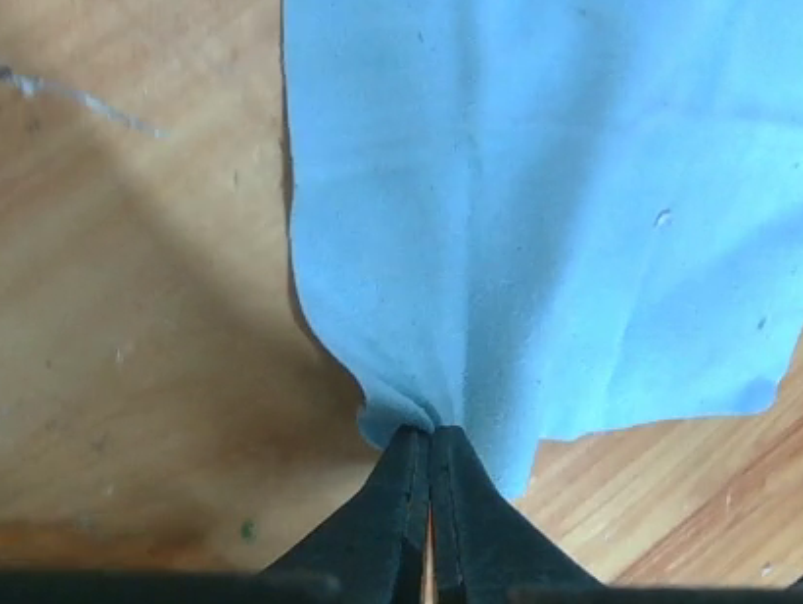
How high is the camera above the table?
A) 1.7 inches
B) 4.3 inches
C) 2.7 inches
B)
